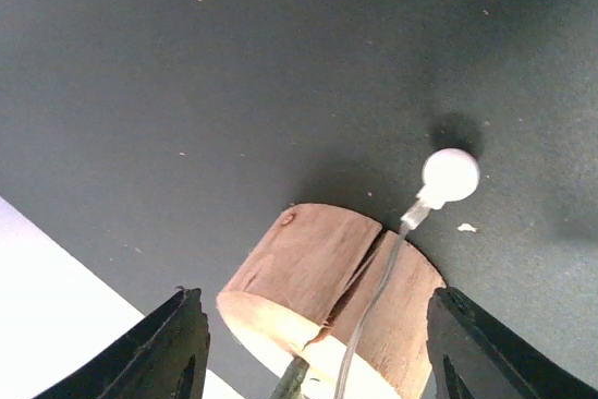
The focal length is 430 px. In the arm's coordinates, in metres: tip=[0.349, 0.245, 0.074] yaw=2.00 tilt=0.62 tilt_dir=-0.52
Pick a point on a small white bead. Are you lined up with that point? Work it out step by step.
Small white bead: pixel (450, 176)
Where the gripper would land if it went straight down: (420, 137)
Offset right in the picture ≈ 0.013 m
Offset up in the picture ≈ -0.006 m
Picture right, in the arm's axes = (cos(yaw), sin(yaw)) = (cos(2.00), sin(2.00)) = (-0.416, 0.909)
Picture up, in the arm's axes = (-sin(yaw), cos(yaw)) = (-0.909, -0.416)
Move = offset right × picture right + offset up × picture up = 0.013 × (-0.416, 0.909) + (-0.006) × (-0.909, -0.416) = (0.000, 0.014) m
Goal = tip + move = (0.349, 0.245) + (0.000, 0.014) = (0.349, 0.259) m
Distance to move = √(0.000² + 0.014²) = 0.014 m
Lined up (within 0.02 m)? 0.014 < 0.02, so yes
